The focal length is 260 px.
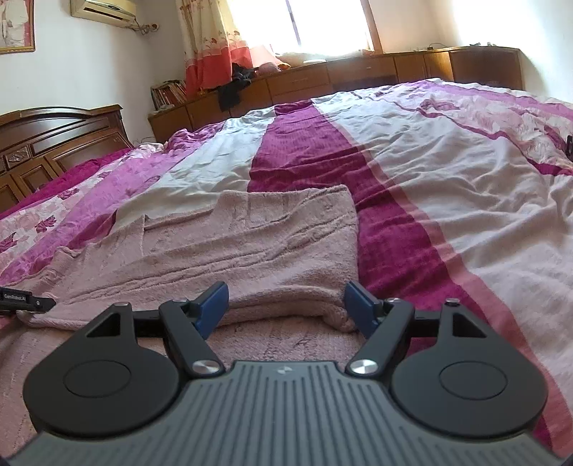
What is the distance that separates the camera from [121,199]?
60.6 cm

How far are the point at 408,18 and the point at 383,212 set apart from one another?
2990mm

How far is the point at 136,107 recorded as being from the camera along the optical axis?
2008 millimetres

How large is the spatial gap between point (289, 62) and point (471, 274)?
2.525 meters

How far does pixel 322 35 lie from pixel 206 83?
1259 millimetres

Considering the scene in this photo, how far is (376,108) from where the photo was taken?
67.2cm

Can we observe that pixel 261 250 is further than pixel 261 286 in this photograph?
Yes

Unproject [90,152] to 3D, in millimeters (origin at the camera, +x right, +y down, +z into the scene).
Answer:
(-1202, -441, 1285)

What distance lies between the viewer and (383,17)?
6.564 feet

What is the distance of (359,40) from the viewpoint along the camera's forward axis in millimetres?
2178

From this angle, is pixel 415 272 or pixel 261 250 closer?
pixel 415 272

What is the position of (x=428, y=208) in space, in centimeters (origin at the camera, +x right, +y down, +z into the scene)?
(12.6, -1.4, 21.4)

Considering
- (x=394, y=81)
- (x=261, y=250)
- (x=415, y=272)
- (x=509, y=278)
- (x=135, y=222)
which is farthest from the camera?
(x=394, y=81)

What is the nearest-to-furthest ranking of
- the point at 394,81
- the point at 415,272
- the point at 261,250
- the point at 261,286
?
the point at 415,272 < the point at 261,286 < the point at 261,250 < the point at 394,81

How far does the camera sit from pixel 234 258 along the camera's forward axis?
23.8 centimetres

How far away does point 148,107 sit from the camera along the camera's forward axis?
219.9cm

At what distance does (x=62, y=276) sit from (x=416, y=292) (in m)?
0.476

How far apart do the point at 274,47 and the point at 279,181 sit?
2540mm

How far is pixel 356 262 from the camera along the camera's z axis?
18.3cm

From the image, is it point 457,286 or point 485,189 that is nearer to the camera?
point 457,286

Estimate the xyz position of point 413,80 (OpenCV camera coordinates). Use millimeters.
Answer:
(1102, -1250, 1894)

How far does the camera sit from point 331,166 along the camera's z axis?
1.226ft

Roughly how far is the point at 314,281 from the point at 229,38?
2.560 m
